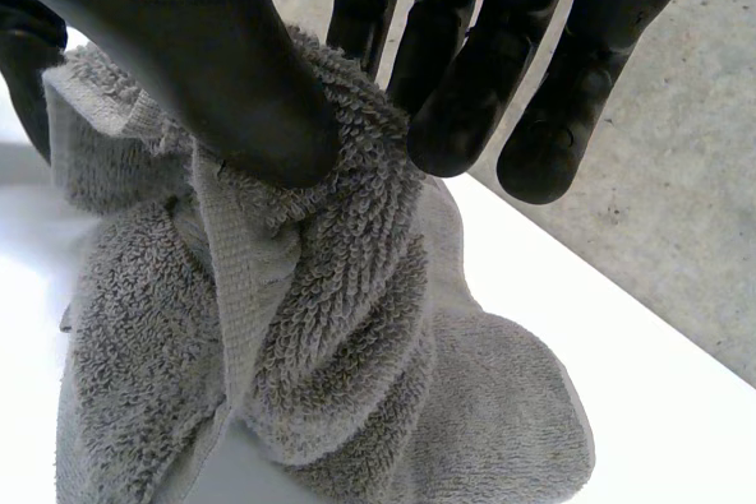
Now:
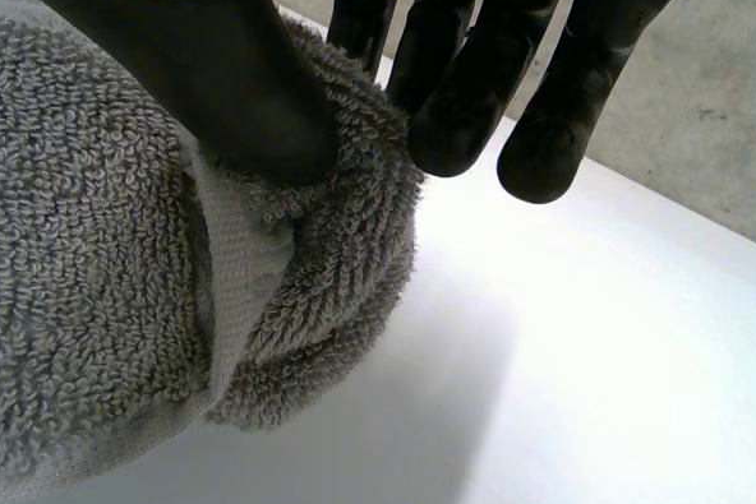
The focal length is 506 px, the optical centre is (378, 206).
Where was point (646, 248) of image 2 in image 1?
[714, 442]
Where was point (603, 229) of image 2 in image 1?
[671, 413]
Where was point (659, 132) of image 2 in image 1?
[735, 306]
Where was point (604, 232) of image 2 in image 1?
[672, 418]
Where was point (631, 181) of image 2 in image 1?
[698, 349]
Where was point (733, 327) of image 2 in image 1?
out of view
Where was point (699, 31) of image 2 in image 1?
out of view
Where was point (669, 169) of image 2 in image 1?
[741, 345]
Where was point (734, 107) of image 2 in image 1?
out of view
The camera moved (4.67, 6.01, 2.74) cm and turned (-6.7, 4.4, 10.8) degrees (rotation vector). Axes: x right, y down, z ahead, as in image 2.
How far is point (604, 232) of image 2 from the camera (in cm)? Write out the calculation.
Match in image 1: (672, 418)
Lens distortion: small
Without the rotation = (672, 418) rotated by (6.7, -4.4, -10.8) degrees = (640, 295)
Disparity in y = 295 - 232 = 63 px
Pixels from centre = 295 - 206 = 89 px
Depth = (focal length * move down - pixels from centre * move ahead) / disparity = (506 * 6.01 - 89 * 2.74) / 63 = (3041.06 - 243.86) / 63 = 2797.2 / 63 = 44.4 cm
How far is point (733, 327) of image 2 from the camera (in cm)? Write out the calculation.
Match in image 1: out of view, so can't triangulate
Depth ≈ 36.7 cm
